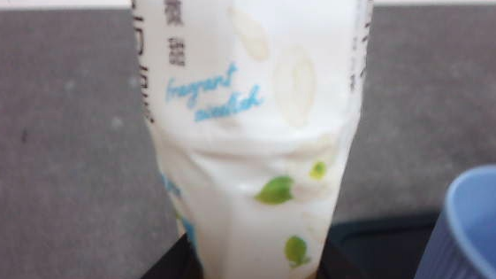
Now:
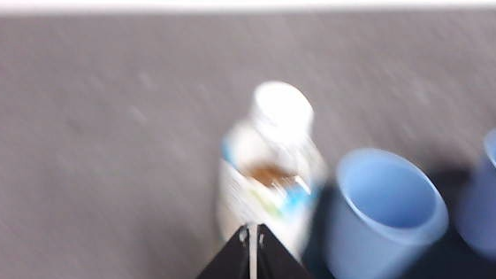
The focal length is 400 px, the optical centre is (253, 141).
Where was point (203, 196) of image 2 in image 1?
hidden
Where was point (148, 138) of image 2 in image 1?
[131, 156]
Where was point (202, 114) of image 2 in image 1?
hidden
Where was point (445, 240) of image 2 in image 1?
out of view
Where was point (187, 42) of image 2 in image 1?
hidden
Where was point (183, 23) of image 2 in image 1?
hidden
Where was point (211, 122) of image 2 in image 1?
hidden
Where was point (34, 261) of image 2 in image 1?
out of view
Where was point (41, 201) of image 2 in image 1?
out of view
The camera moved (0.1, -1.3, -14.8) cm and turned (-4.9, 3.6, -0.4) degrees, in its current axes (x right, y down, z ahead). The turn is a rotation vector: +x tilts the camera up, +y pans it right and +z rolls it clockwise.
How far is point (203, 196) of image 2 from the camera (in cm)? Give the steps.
In image 1: hidden, so can't triangulate
Depth ≈ 43.5 cm
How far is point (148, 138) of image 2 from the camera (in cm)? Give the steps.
In image 1: (131, 156)
Lens distortion: small
Corrected for the turn = (131, 156) rotated by (4.9, -3.6, 0.4) degrees = (103, 121)
Parallax in x = 103 − 148 = -45 px
Pixels from centre = 103 − 253 = -150 px
Depth = (focal length × move right − pixels from centre × move ahead) ÷ parallax = (400 × 0.1 − (-150) × (-14.8)) ÷ (-45) = (40 − 2220) ÷ (-45) = -2180 ÷ (-45) = 48.4 cm
